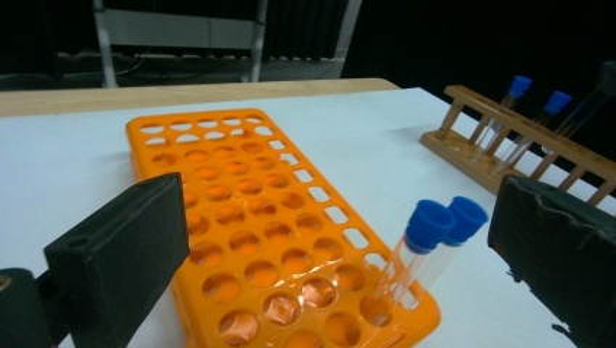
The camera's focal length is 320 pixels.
Which is closer: the spot at (311, 18), the spot at (173, 244)?
spot at (173, 244)
Is the spot at (349, 215) farther from the camera than the spot at (22, 48)?
No.
How much distance separates the camera from the spot at (390, 247)? Use cm.
27
depth from camera for the spot at (198, 26)
Use cm.
159
i need the depth for the spot at (275, 63)
Use cm.
239
